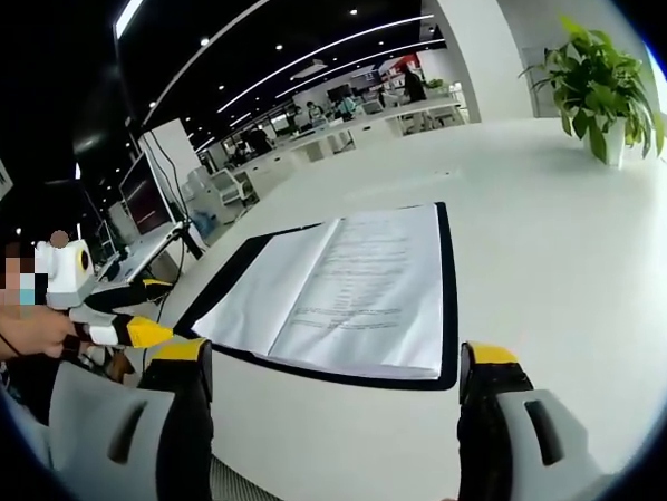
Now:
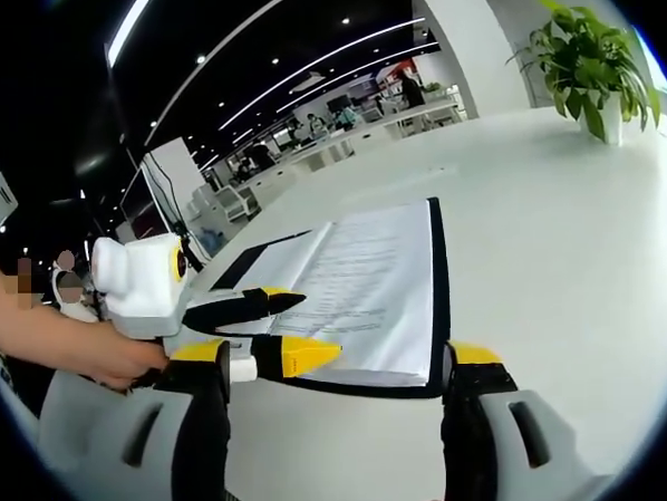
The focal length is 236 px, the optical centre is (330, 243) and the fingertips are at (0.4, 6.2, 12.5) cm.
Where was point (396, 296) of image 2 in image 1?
[410, 297]
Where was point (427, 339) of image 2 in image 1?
[439, 336]
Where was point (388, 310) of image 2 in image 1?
[403, 310]
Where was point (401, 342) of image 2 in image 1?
[417, 340]
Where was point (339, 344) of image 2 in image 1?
[357, 340]
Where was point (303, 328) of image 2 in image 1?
[321, 324]
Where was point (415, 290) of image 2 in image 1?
[427, 292]
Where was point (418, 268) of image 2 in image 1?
[429, 270]
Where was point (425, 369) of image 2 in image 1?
[438, 364]
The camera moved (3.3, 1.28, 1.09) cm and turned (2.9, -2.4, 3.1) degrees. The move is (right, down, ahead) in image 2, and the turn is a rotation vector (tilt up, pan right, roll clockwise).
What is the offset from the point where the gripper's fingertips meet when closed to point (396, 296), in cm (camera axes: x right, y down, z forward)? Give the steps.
Match in image 1: (410, 297)
Lens distortion: too large to triangulate
Depth ~ 21.6 cm
Right of the camera ~ 6.3 cm
Down from the camera ~ 5.0 cm
From the fingertips = (right, down, depth) - fingertips = (6.3, 5.0, 21.6) - (0.4, 6.2, 12.5) = (5.9, -1.2, 9.1) cm
Is that point where the fingertips would close? no
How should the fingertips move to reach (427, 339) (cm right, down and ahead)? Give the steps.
Match in image 1: (439, 336)
Lens distortion: too large to triangulate
Depth ~ 16.3 cm
Right of the camera ~ 7.6 cm
Down from the camera ~ 7.5 cm
From the fingertips = (right, down, depth) - fingertips = (7.6, 7.5, 16.3) - (0.4, 6.2, 12.5) = (7.2, 1.3, 3.8) cm
Is that point where the fingertips would close? no
